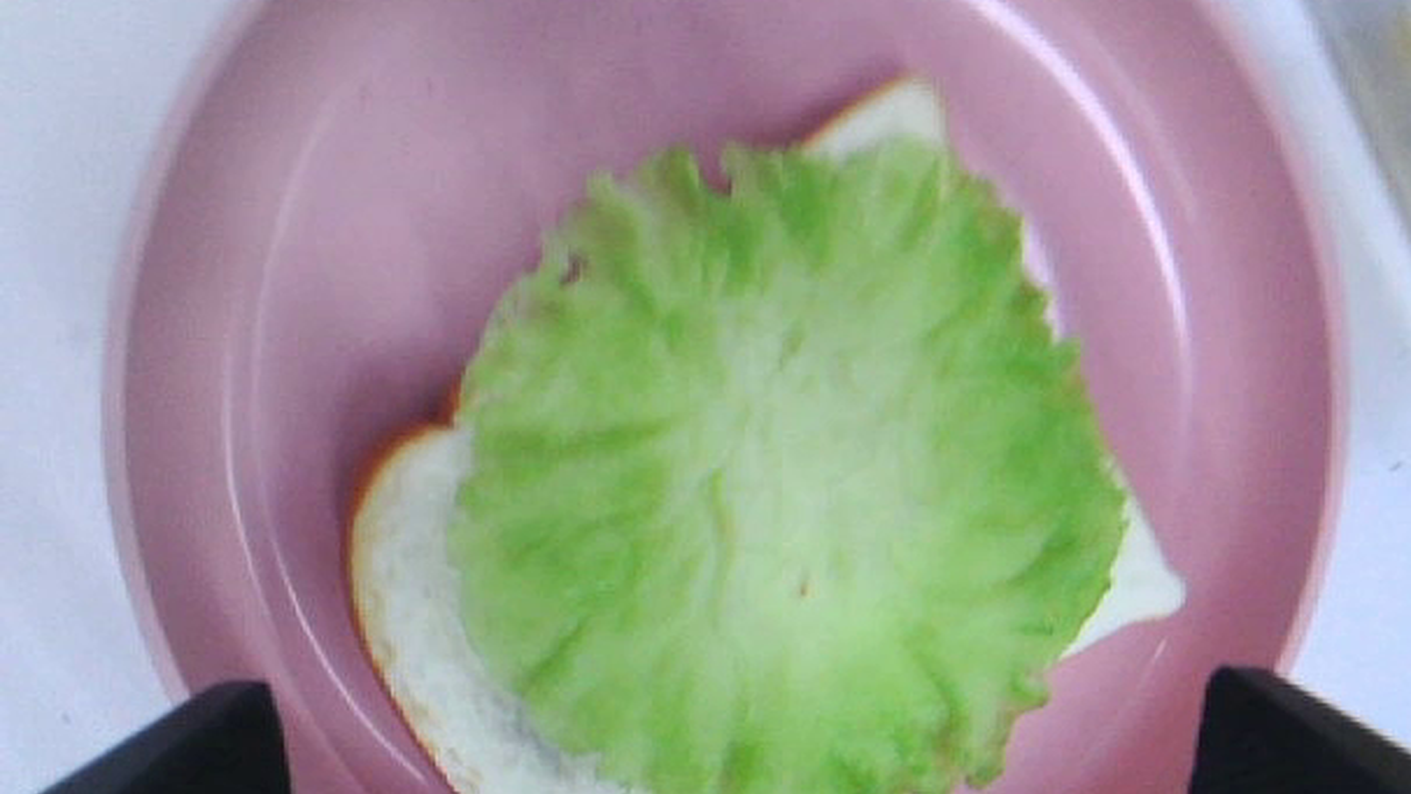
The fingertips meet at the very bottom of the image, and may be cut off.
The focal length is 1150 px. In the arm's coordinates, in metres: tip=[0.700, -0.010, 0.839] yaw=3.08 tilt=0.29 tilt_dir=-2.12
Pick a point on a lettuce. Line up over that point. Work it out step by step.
Lettuce: at (788, 522)
Spot straight below the gripper: (670, 596)
Error right in the image ≈ 0.020 m
Error up in the image ≈ 0.011 m
Image right, in the arm's axes = (cos(yaw), sin(yaw)) = (cos(3.08), sin(3.08)) = (-0.998, 0.062)
Image up, in the arm's axes = (-sin(yaw), cos(yaw)) = (-0.062, -0.998)
Move = error right × image right + error up × image up = 0.020 × (-0.998, 0.062) + 0.011 × (-0.062, -0.998) = (-0.021, -0.010) m
Goal = tip + move = (0.700, -0.010) + (-0.021, -0.010) = (0.679, -0.020) m
Length of the move = √((-0.021)² + (-0.010)²) = 0.023 m
Lined up already (within 0.02 m)? 0.023 ≥ 0.02, so no
